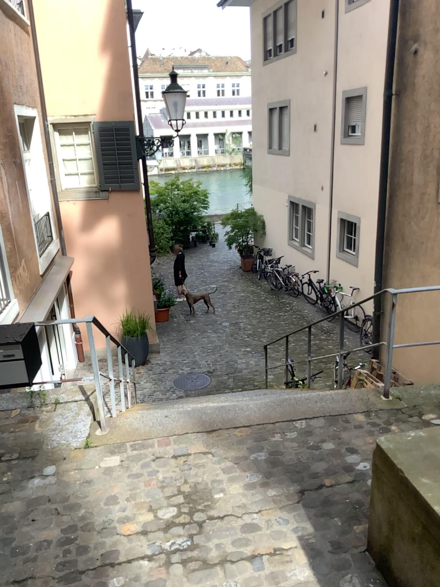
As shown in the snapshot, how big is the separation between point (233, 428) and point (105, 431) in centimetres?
95

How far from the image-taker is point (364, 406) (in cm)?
374

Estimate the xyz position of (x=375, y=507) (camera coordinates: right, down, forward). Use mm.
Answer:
(732, 1025, 2268)

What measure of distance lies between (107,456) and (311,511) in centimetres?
140

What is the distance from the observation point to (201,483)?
299cm

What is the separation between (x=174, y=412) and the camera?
12.4 ft

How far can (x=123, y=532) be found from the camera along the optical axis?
8.68ft

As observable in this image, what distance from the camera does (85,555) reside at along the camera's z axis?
98.7 inches

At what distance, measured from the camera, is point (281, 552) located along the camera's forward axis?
2473mm

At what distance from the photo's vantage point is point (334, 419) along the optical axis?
142 inches

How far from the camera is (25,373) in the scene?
10.1 ft

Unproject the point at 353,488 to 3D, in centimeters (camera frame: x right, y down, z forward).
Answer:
(79, 119, 287)

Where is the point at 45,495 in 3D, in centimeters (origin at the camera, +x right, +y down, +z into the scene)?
(-105, 127, 295)

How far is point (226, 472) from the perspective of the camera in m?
3.08

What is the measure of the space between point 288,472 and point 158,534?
0.89m
